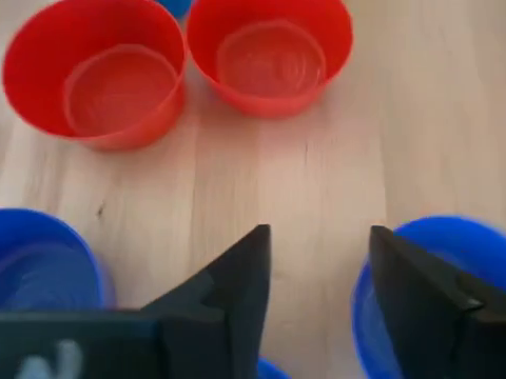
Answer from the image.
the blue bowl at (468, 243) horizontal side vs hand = right
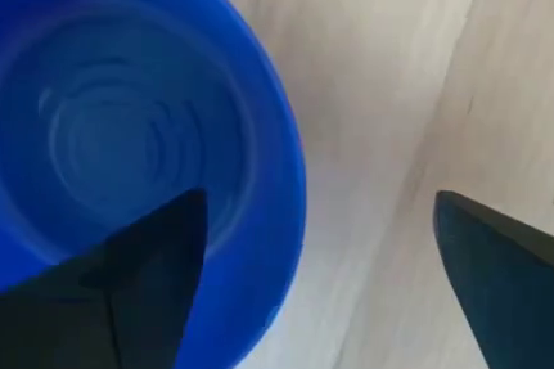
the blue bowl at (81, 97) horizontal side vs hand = left
